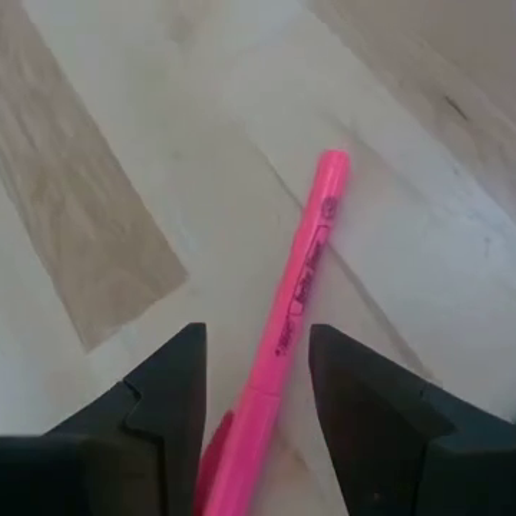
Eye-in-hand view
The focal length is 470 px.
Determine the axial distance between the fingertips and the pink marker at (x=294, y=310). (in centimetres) 3.0 centimeters
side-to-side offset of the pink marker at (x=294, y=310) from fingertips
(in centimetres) 1.3 centimeters right
